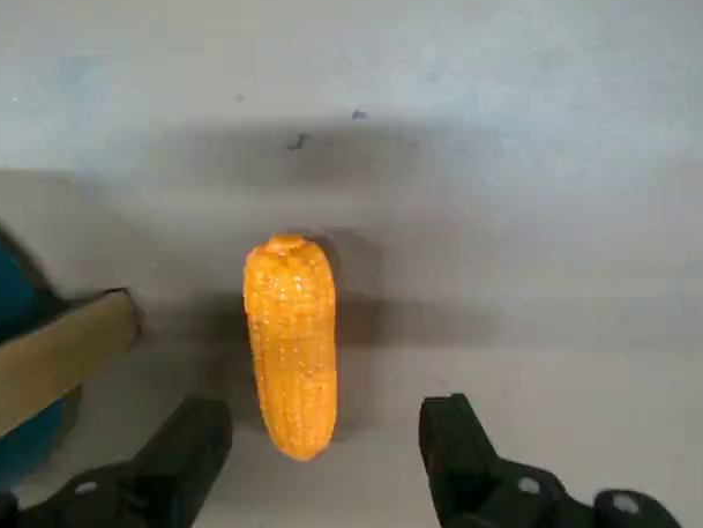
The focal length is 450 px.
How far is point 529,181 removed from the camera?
0.741ft

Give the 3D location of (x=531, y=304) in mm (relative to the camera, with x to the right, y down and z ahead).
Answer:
(99, 22, 244)

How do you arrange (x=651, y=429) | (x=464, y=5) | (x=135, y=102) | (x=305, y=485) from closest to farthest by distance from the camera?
(x=464, y=5) → (x=135, y=102) → (x=651, y=429) → (x=305, y=485)

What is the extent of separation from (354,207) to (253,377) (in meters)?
0.12

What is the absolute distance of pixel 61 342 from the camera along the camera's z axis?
20.7cm

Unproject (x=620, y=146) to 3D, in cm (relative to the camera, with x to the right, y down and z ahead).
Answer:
(13.2, -5.8, 21.7)

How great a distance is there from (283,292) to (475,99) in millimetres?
132

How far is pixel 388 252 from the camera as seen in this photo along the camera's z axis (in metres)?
0.24

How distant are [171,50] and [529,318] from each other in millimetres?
236

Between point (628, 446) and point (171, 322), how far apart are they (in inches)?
11.15

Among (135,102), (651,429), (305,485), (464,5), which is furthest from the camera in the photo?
(305,485)

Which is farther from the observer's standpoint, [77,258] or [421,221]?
[77,258]

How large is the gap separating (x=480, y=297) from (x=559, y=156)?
83mm

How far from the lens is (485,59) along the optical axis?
0.21 meters

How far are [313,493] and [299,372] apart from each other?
0.12 meters

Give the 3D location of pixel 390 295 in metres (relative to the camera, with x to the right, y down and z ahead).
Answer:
(0.022, 0.017, 0.250)

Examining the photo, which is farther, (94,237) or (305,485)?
(305,485)

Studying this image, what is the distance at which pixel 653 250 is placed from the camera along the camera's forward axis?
229mm

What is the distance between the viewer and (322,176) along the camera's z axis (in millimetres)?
236

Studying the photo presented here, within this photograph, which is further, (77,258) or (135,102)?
(77,258)

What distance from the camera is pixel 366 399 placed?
27.0cm

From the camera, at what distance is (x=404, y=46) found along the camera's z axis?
0.21 metres

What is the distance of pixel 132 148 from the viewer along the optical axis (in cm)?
24.2
